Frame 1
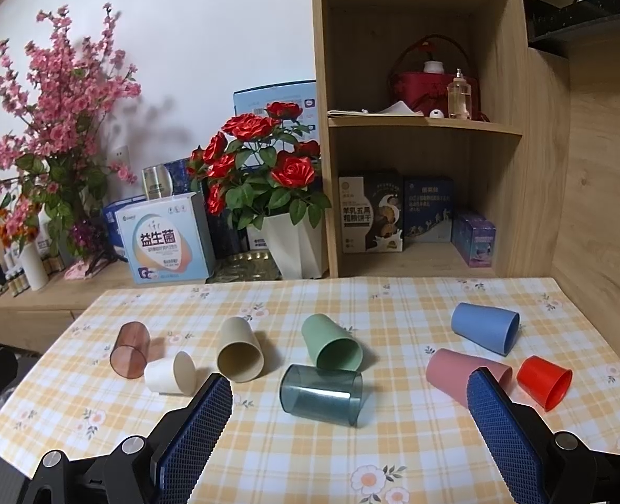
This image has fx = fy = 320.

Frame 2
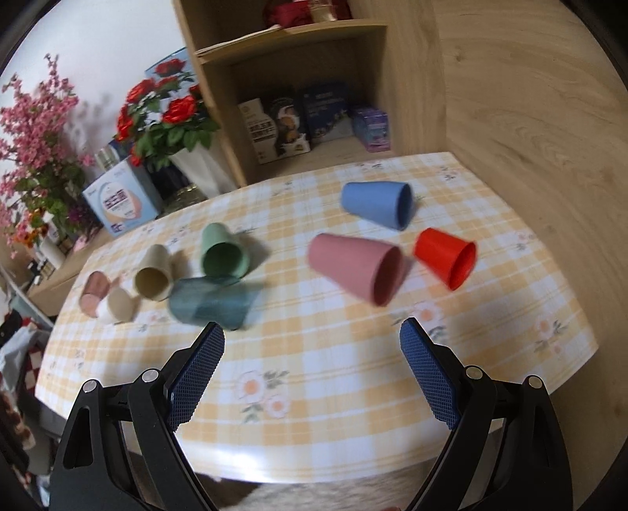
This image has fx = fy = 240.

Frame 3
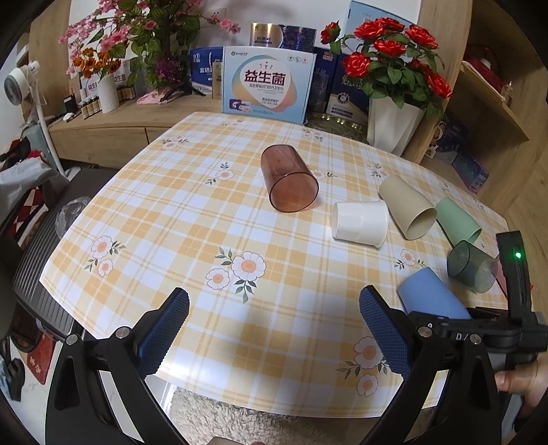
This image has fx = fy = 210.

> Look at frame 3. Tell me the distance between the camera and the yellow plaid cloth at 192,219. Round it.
approx. 0.28 m
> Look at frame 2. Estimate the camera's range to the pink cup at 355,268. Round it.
approx. 0.25 m
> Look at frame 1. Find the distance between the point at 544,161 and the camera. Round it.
approx. 0.56 m
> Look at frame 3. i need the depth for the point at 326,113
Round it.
approx. 0.73 m
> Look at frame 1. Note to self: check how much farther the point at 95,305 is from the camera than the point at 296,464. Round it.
approx. 0.44 m
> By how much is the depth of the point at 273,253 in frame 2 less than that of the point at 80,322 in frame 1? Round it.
0.30 m
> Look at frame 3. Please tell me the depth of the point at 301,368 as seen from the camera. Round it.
approx. 0.17 m
